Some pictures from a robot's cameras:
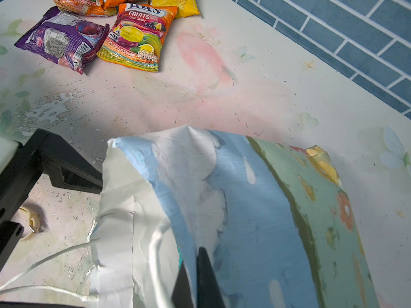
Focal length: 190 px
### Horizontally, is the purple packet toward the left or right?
left

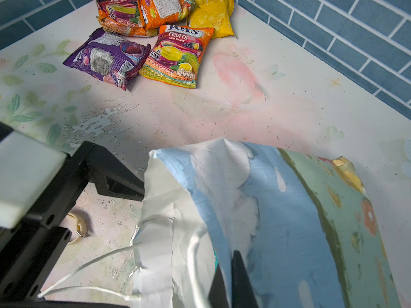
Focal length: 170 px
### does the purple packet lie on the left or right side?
left

